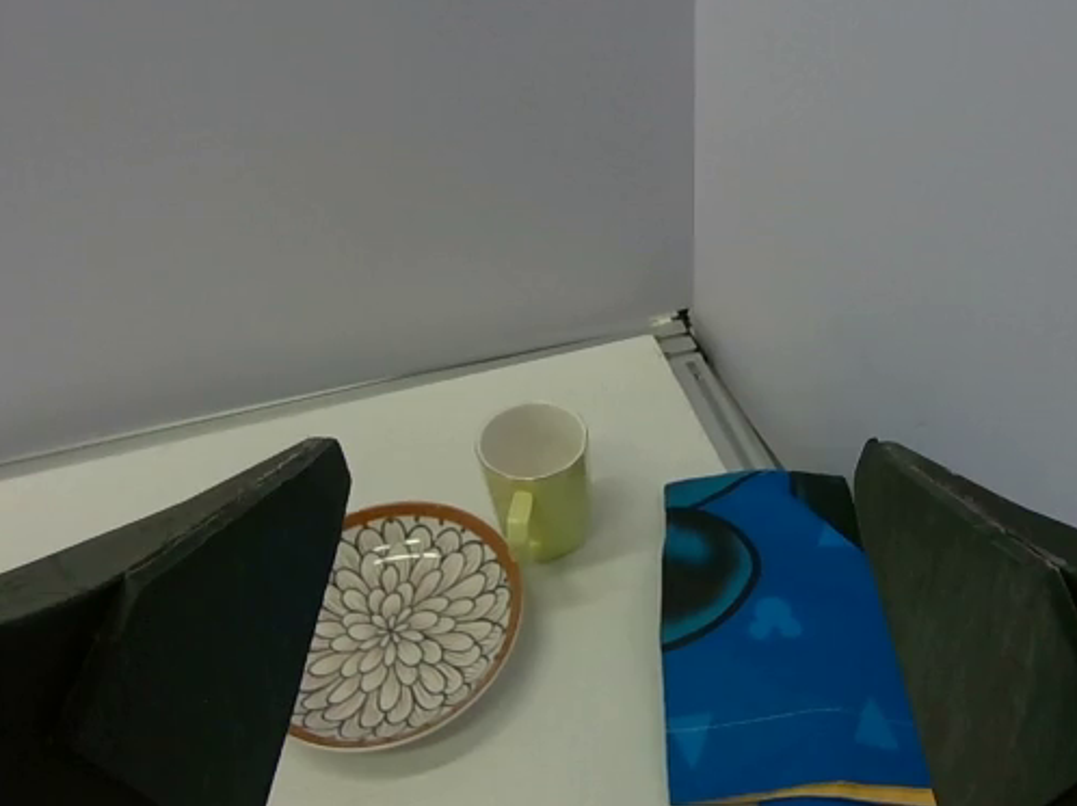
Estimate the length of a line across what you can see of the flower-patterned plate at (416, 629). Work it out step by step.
True size ≈ 18.5 cm
Edges: (384, 747), (448, 507)
Apparent size = √((448 - 384)² + (747 - 507)²) = 248 px
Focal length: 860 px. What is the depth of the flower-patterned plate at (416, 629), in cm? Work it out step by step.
Distance = focal length · true size / apparent size = 860 · 18.5 / 248 = 64.2 cm
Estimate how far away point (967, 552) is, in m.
0.10
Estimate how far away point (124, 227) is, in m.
0.71
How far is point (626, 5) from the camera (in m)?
0.71
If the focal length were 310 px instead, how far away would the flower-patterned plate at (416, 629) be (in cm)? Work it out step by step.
Distance = focal length · true size / apparent size = 310 · 18.5 / 248 = 23.1 cm
